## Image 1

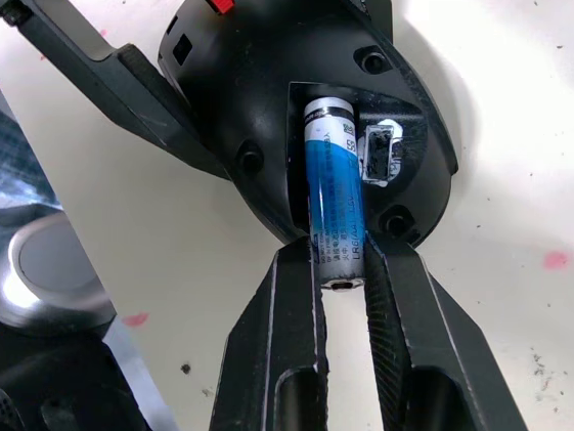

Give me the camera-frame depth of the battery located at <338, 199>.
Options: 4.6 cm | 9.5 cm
9.5 cm

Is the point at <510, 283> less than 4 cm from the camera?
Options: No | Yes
No

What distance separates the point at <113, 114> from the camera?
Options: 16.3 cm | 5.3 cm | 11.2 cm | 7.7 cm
11.2 cm

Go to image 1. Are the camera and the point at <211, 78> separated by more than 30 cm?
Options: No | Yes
No

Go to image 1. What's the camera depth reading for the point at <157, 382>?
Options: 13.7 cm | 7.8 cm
13.7 cm

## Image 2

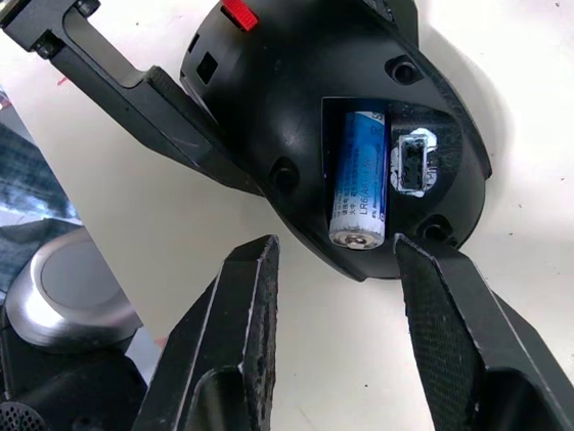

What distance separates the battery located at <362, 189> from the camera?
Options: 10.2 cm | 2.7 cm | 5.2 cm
10.2 cm

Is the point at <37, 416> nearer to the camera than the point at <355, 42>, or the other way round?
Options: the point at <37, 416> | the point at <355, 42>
the point at <355, 42>

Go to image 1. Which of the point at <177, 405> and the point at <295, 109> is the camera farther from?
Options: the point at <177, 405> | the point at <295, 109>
the point at <177, 405>

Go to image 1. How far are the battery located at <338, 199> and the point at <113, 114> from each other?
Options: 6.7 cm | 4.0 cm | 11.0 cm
6.7 cm

